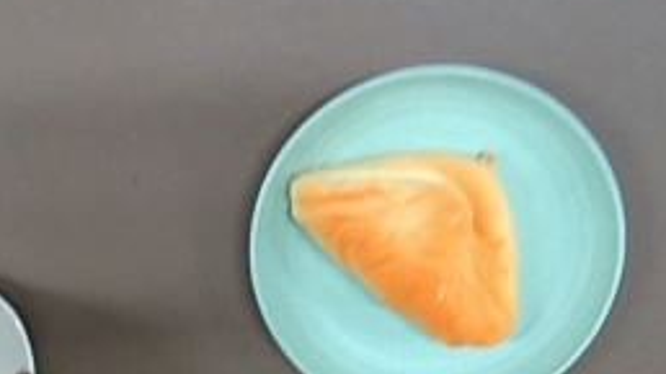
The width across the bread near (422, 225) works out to 10.3 centimeters.
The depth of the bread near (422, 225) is 51.8 centimeters.
